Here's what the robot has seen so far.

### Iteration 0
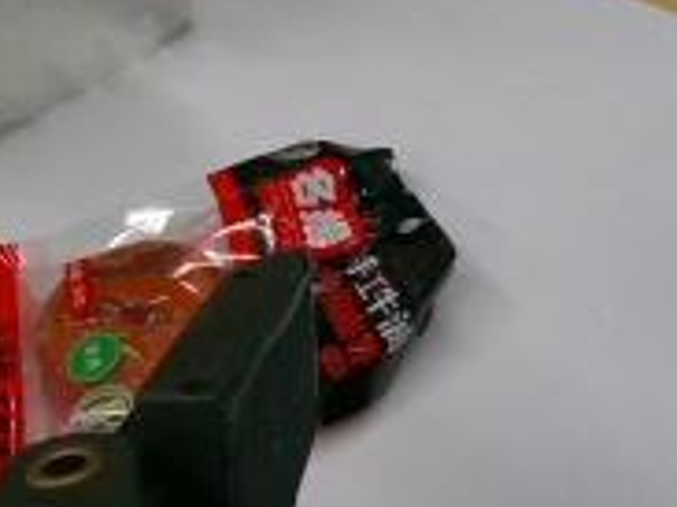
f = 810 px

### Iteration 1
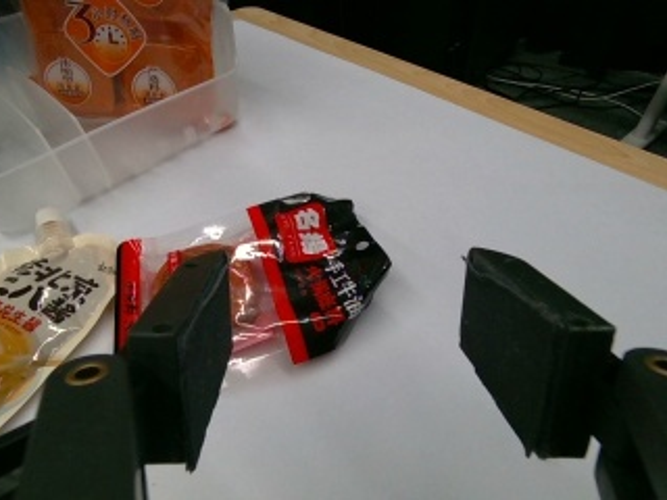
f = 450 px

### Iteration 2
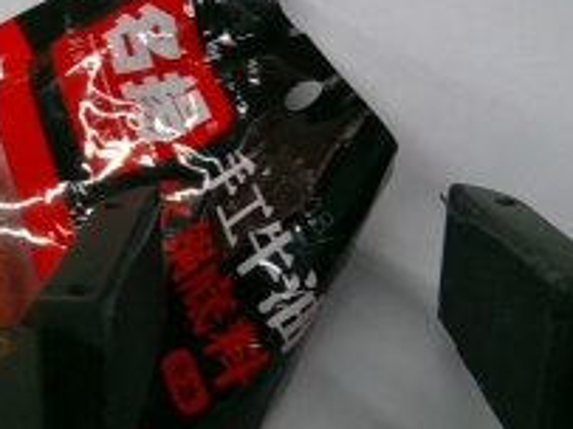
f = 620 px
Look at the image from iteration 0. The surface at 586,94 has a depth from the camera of 343mm.
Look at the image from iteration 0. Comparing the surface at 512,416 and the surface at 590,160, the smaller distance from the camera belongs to the surface at 512,416.
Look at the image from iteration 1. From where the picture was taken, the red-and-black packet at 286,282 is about 250mm away.
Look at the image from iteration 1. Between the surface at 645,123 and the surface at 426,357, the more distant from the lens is the surface at 645,123.
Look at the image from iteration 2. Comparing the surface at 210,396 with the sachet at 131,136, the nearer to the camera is the surface at 210,396.
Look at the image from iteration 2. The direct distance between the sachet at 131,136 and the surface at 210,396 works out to 55mm.
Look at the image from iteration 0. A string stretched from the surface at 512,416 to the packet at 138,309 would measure 121mm.
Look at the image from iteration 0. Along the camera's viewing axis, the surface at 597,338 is 256mm out.
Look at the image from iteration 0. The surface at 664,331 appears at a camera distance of 254mm.
